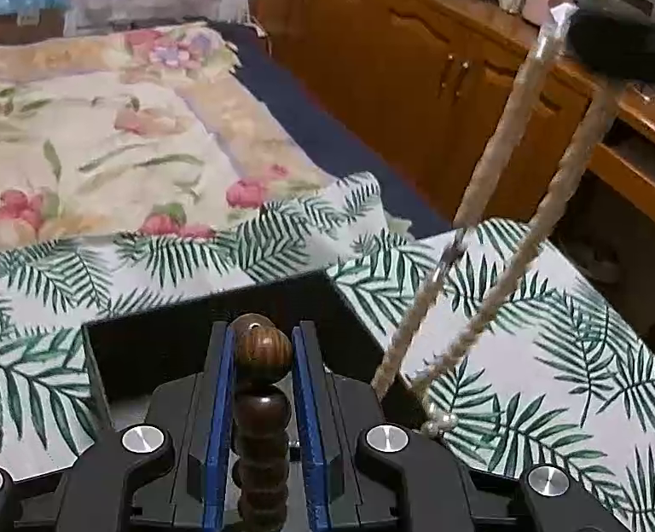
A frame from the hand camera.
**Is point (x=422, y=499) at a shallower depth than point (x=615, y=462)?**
Yes.

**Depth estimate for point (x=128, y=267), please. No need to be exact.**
63 centimeters.

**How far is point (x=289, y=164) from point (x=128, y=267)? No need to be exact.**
42 centimeters.

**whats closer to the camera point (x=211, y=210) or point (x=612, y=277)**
Point (x=211, y=210).

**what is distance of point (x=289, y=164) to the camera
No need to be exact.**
96 centimeters.

